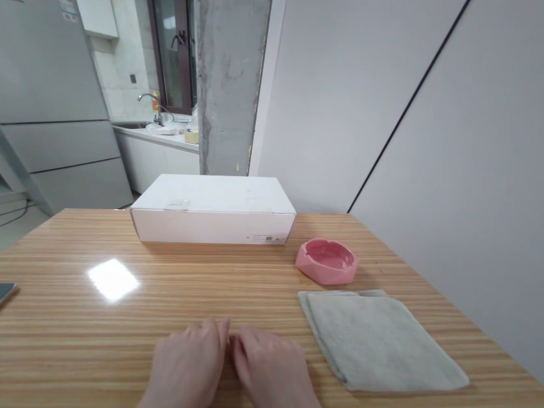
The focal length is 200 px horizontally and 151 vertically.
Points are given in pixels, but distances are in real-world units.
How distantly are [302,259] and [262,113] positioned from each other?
0.59 meters

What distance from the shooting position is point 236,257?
45.6 cm

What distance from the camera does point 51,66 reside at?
73.1cm

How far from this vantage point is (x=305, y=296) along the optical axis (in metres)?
0.39

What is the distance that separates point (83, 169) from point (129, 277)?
1.35 meters

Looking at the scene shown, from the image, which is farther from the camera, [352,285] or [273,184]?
[273,184]

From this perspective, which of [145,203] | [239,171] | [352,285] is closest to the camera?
[145,203]

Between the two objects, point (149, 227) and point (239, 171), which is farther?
point (239, 171)

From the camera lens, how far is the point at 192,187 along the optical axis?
1.617 feet

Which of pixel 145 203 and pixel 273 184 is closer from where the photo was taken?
pixel 145 203

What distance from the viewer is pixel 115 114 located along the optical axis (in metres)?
1.92

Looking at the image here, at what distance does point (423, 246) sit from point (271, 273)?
0.52 metres

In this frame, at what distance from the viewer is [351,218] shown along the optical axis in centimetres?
67.9

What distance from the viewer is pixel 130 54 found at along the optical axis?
1.44m

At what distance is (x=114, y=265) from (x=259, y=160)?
61.4cm

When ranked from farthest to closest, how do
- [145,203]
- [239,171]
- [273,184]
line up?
[239,171] → [273,184] → [145,203]

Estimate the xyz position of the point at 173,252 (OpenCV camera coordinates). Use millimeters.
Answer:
(-219, 143, 431)

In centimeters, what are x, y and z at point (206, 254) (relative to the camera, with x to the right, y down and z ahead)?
(-14.7, 14.8, 44.8)

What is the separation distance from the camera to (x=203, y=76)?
604mm

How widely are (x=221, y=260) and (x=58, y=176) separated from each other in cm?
143.0

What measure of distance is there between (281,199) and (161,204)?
0.27 m

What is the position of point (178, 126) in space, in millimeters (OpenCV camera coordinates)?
(-603, -667, 1174)

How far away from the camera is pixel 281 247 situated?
52.0cm
